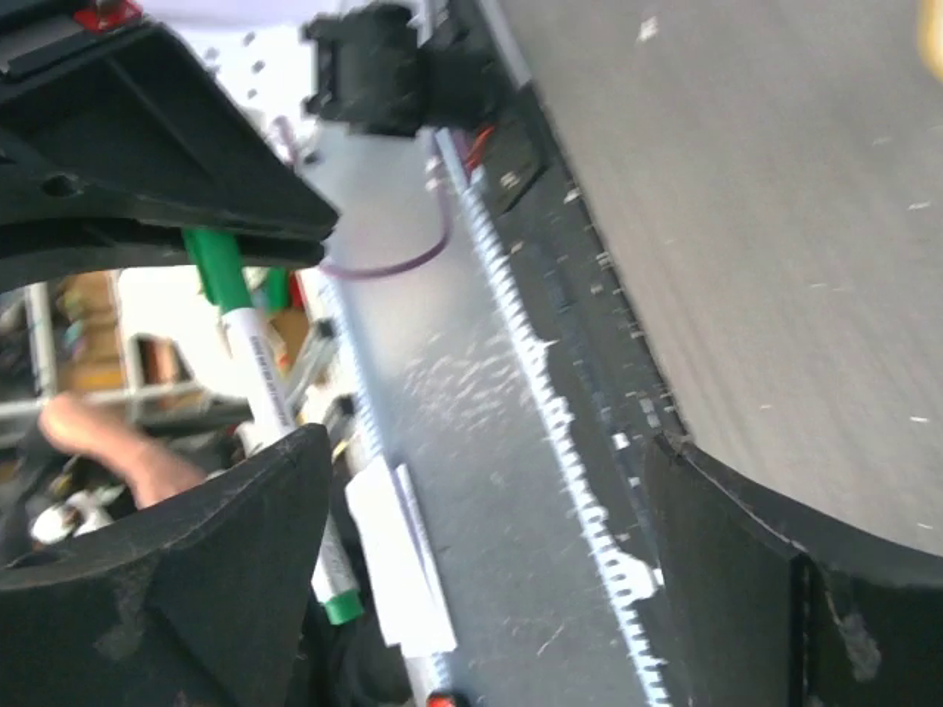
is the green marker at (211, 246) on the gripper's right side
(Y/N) N
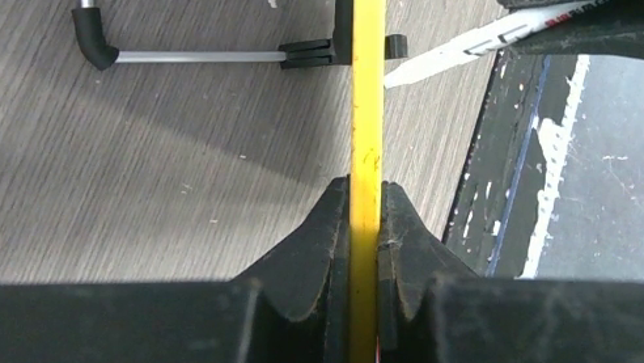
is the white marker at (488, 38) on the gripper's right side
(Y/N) Y
